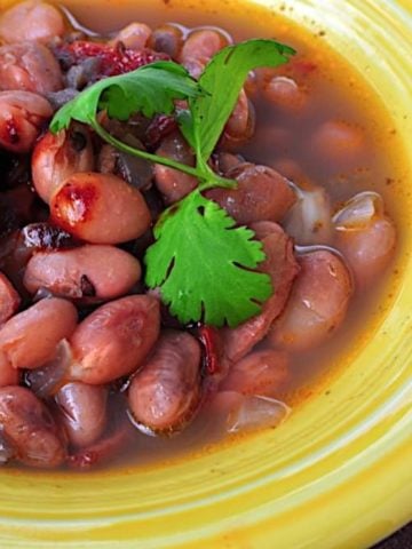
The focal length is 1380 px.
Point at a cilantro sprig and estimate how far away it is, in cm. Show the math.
Pixel: (195, 223)
Edges: (169, 63), (218, 324)
Apparent size = √((218 − 169)² + (324 − 63)²) = 266 px
Actual size ≈ 3.4 cm
Distance = focal length × actual size / apparent size = 1380 × 3.4 / 266 = 17.6 cm
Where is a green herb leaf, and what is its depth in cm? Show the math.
Pixel: (131, 95)
Edges: (52, 120), (192, 79)
Apparent size = √((192 − 52)² + (120 − 79)²) = 146 px
Actual size ≈ 1.9 cm
Distance = focal length × actual size / apparent size = 1380 × 1.9 / 146 = 18.0 cm
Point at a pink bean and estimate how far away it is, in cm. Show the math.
Pixel: (84, 272)
Edges: (24, 275), (140, 271)
Apparent size = √((140 − 24)² + (275 − 271)²) = 116 px
Actual size ≈ 1.5 cm
Distance = focal length × actual size / apparent size = 1380 × 1.5 / 116 = 17.8 cm
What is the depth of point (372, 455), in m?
0.163
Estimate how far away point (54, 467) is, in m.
0.175
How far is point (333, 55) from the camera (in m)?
0.225
